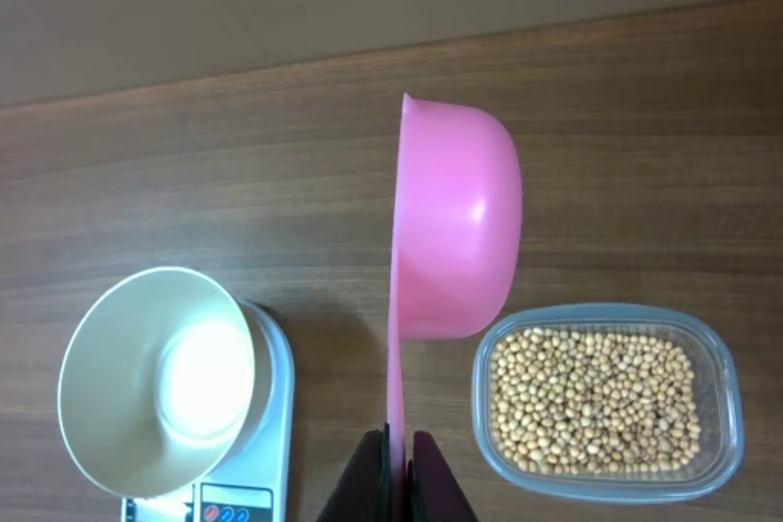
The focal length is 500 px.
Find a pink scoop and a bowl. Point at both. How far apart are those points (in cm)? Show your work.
Pink scoop: pixel (454, 299), depth ≈ 10.6 cm
Bowl: pixel (676, 486), depth ≈ 29.5 cm
Offset in the image plane ≈ 19.8 cm
Depth offset = 29.5 − 10.6 = 18.9 cm
Distance = √(offset in the image plane² + depth offset²) = √(19.8² + 18.9²) = 27.4 cm
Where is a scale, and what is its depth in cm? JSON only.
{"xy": [223, 512], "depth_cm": 40.7}
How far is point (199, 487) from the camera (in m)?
0.415
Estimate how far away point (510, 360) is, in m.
0.337
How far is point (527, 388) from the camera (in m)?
0.330
